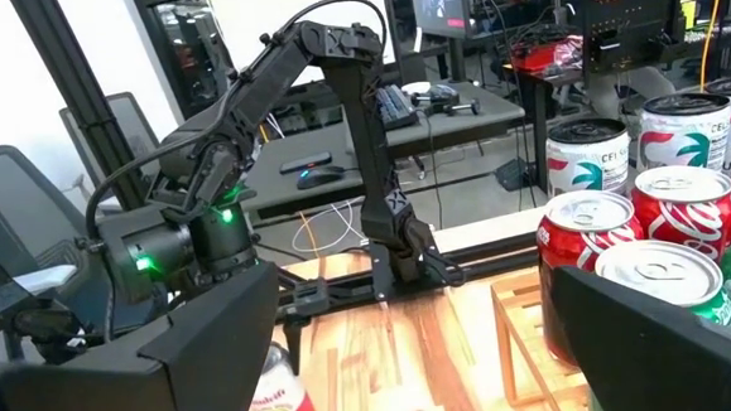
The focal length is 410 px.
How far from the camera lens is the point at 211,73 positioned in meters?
3.359

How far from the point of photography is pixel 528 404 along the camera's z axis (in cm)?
46.3

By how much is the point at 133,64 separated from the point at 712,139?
353.4 cm

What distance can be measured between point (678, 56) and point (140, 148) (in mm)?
3293

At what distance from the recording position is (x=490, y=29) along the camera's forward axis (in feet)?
10.524

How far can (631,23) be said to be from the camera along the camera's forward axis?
1.949 meters

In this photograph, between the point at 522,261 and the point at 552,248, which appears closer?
the point at 552,248

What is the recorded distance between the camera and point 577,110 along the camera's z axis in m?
3.038

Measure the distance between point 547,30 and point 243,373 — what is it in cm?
286.8

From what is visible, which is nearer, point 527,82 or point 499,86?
point 527,82

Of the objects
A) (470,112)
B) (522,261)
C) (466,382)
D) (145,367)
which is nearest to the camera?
(145,367)

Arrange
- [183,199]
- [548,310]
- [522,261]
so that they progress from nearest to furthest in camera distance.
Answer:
[548,310]
[183,199]
[522,261]

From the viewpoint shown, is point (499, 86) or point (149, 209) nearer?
point (149, 209)

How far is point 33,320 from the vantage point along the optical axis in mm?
671

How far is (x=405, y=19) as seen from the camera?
3.058m

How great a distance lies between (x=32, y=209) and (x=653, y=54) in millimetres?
2875

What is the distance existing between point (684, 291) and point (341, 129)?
138.2 cm

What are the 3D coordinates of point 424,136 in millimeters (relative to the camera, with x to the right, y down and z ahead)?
(145, -167, 985)

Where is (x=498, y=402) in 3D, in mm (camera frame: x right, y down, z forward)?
(158, 236, 475)

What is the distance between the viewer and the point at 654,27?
195.6 cm

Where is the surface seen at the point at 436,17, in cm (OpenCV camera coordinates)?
(19.1, -50.8, 108.9)

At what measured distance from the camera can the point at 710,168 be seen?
0.951 ft

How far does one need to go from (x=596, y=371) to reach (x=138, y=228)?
0.377 meters
